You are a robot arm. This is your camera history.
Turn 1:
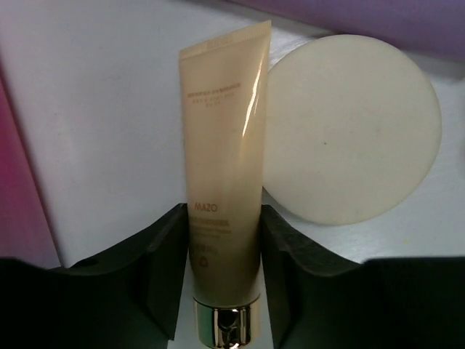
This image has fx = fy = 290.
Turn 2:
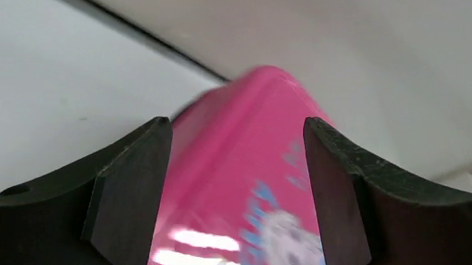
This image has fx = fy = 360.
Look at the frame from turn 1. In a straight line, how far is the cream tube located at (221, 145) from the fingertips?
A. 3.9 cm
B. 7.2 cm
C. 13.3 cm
A
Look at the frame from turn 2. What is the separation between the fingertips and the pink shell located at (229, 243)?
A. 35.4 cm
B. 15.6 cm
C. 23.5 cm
B
